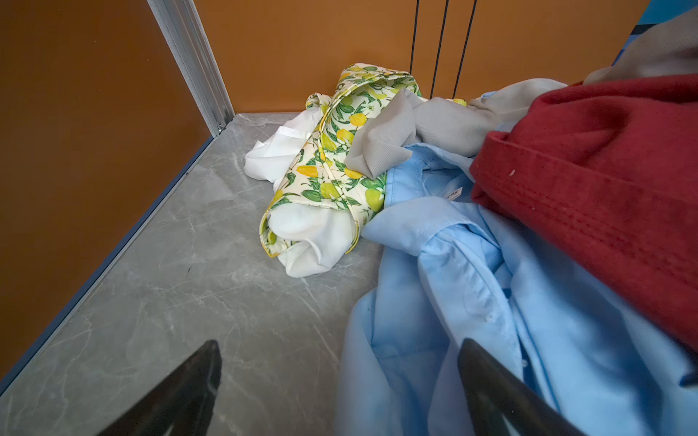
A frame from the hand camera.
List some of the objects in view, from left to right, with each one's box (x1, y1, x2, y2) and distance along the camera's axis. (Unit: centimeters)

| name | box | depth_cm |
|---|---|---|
| lemon print cloth | [260, 63, 421, 257] | 23.5 |
| light blue shirt | [334, 144, 698, 436] | 12.8 |
| gray cloth garment | [345, 79, 566, 179] | 22.0 |

